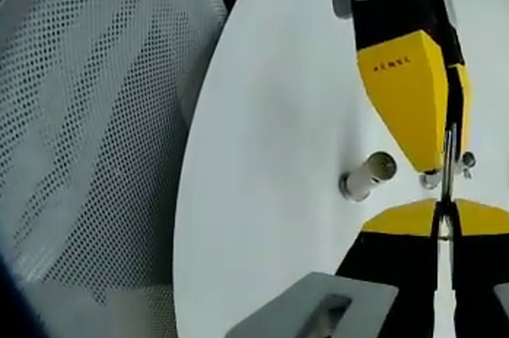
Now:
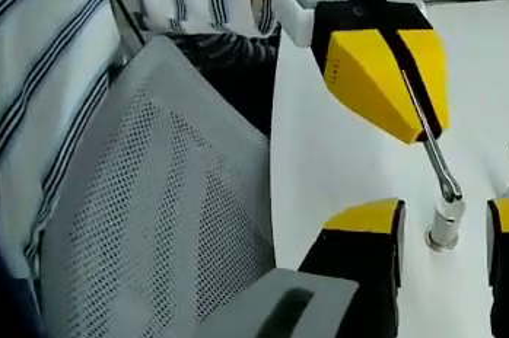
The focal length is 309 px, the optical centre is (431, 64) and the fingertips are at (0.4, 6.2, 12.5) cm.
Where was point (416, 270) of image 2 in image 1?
[318, 208]
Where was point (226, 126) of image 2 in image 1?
out of view
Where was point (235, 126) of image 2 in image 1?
out of view
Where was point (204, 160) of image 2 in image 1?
[156, 12]
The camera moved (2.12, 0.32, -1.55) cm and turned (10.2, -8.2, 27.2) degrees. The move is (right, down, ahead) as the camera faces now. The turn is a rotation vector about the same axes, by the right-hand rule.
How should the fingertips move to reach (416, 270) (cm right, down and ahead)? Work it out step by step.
Same point in image 1: (318, 208)
Lens distortion: large, but it has little effect on this depth
With the camera's turn undone = (318, 208) rotated by (-10.2, 8.2, -27.2) degrees = (452, 305)
Disparity in x = 452 − 416 = 36 px
Pixels from centre = 452 − 431 = 21 px
Depth = (focal length × move right − pixels from centre × move ahead) / disparity = (309 × 2.12 − 21 × (-1.55)) / 36 = (655.08 − (-32.55)) / 36 = 687.63 / 36 = 19.1 cm
Right of the camera ≈ -1.1 cm
Down from the camera ≈ 15.2 cm
From the fingertips = (right, down, depth) − fingertips = (-1.1, 15.2, 19.1) − (0.4, 6.2, 12.5) = (-1.5, 9.0, 6.6) cm
Between the fingers? no
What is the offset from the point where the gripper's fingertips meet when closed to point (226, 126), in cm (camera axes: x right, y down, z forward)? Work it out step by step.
Same point in image 1: out of view, so can't triangulate
Estimated depth ≈ 24.3 cm
Right of the camera ≈ -19.5 cm
Down from the camera ≈ 5.9 cm
From the fingertips = (right, down, depth) − fingertips = (-19.5, 5.9, 24.3) − (0.4, 6.2, 12.5) = (-19.9, -0.3, 11.8) cm
Between the fingers? no
